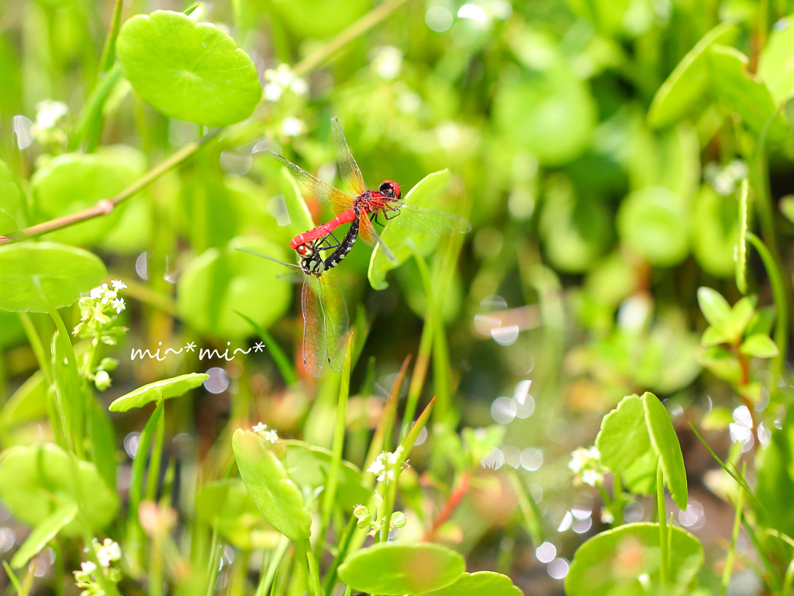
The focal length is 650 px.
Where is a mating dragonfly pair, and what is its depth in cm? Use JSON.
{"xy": [324, 240], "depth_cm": 9.4}
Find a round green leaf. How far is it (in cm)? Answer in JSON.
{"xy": [188, 69], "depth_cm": 8.9}
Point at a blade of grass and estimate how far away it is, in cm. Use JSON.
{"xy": [336, 448], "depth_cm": 8.2}
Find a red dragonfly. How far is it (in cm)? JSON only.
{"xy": [366, 203], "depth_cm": 9.5}
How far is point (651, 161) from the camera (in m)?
0.140
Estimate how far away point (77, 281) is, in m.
0.087
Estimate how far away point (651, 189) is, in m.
0.137
